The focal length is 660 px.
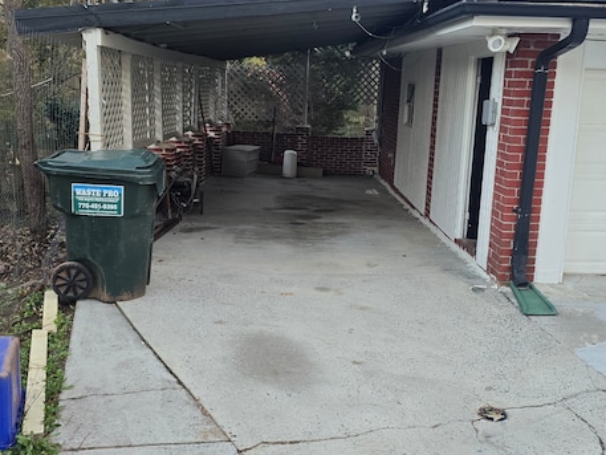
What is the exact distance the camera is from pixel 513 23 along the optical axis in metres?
4.82

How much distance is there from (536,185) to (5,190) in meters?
6.09

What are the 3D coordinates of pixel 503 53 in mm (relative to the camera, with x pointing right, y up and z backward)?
(1709, 1482, -5507)

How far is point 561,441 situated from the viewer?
3.32m

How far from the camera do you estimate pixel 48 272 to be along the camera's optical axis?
18.5 feet

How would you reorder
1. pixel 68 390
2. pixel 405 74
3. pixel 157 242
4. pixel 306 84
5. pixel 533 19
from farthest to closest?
1. pixel 306 84
2. pixel 405 74
3. pixel 157 242
4. pixel 533 19
5. pixel 68 390

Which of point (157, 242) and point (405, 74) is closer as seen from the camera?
point (157, 242)

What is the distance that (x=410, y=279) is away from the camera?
19.7ft

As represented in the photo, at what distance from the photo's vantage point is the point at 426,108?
8.83 meters

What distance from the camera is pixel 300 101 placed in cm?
1376

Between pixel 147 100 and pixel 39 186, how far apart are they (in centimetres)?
172

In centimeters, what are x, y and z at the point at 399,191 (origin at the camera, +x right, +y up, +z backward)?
(157, 58, -1060)

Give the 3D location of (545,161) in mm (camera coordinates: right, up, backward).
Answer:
(2048, 560, -5474)

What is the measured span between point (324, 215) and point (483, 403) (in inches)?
218

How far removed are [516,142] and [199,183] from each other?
4.89m

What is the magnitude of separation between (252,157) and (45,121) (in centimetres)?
472

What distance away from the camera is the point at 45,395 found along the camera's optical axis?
3601mm

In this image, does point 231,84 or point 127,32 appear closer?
point 127,32

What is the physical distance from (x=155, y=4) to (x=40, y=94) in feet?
13.7

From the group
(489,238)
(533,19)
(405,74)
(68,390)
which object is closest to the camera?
(68,390)

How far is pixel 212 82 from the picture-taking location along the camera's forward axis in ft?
42.8

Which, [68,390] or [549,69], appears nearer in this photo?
[68,390]

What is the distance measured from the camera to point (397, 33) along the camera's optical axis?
8157mm
